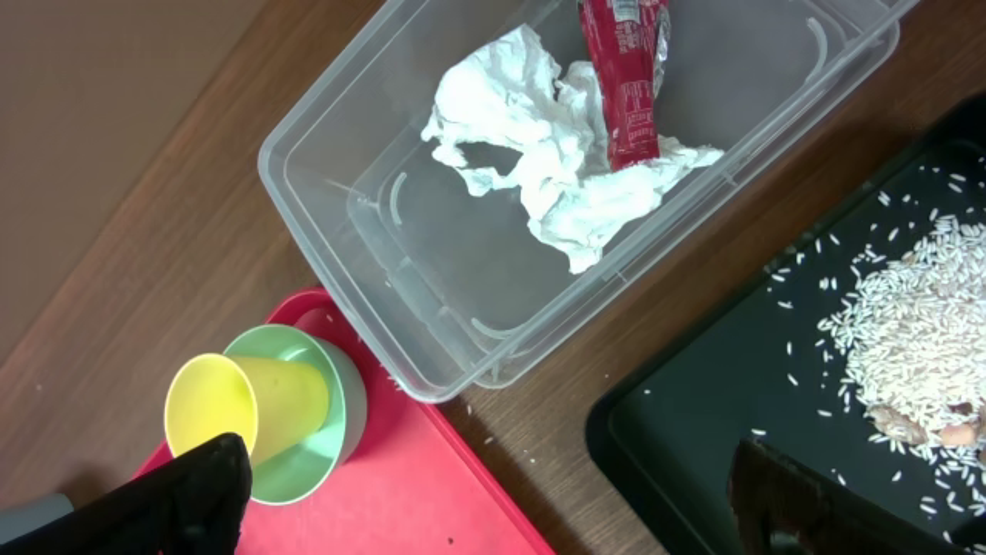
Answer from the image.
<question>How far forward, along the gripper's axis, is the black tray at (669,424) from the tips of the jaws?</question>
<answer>161 mm</answer>
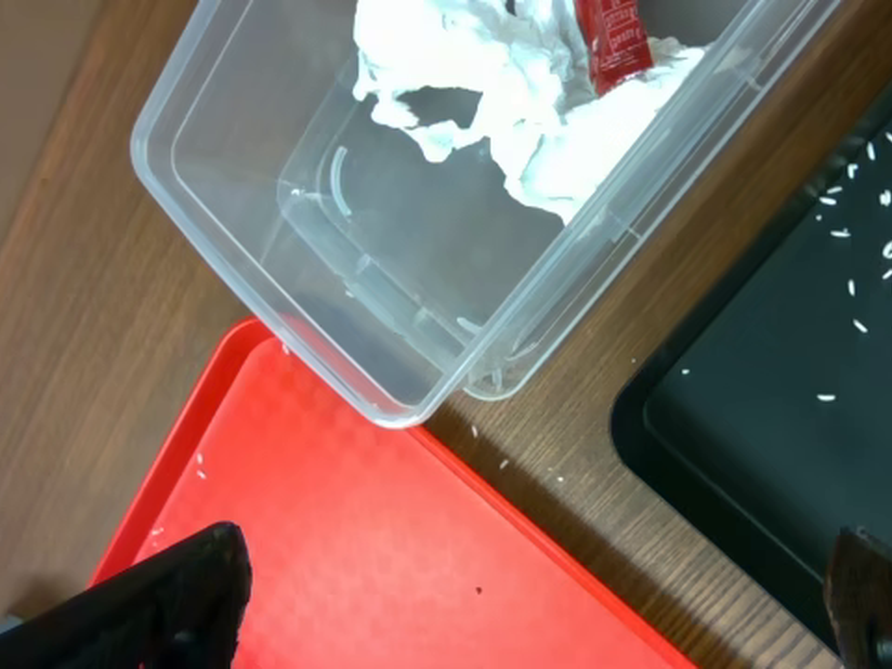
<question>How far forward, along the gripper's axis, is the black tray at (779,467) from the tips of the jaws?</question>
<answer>157 mm</answer>
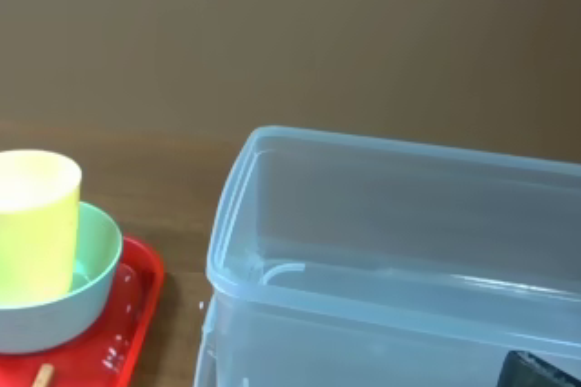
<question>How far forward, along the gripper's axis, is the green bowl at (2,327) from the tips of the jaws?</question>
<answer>179 mm</answer>
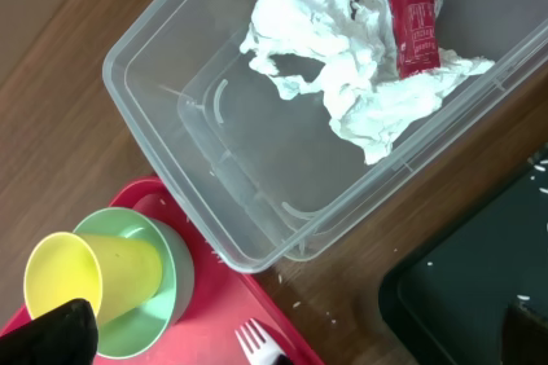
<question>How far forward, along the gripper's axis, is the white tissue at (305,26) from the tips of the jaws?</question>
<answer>229 mm</answer>
